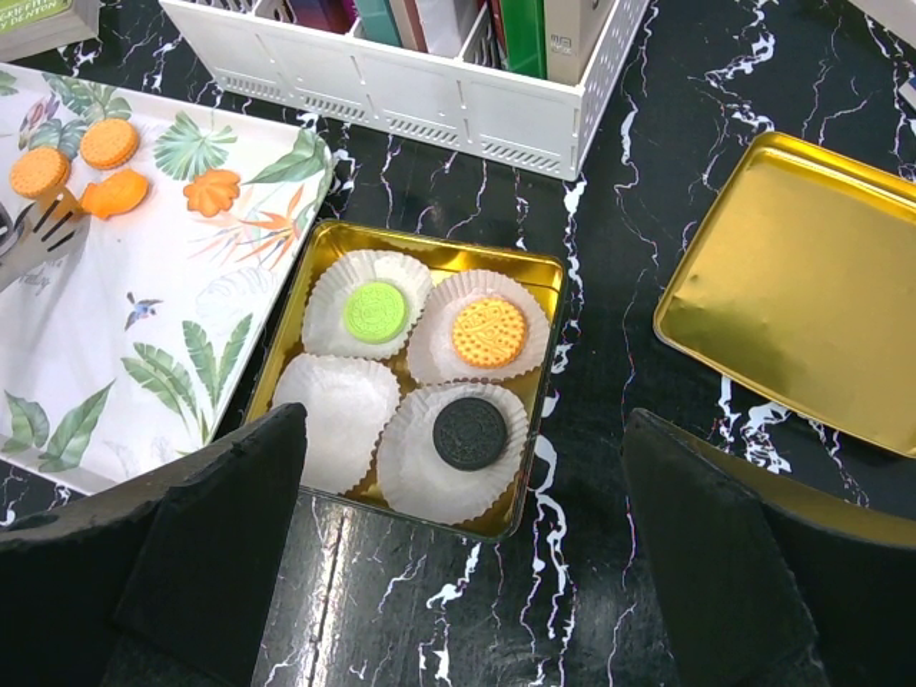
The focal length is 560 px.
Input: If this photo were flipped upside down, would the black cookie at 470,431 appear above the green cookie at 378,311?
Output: Yes.
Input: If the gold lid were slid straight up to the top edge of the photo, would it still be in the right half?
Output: Yes.
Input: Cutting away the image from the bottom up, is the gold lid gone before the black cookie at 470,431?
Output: No.
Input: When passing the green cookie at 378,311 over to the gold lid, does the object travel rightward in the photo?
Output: Yes.
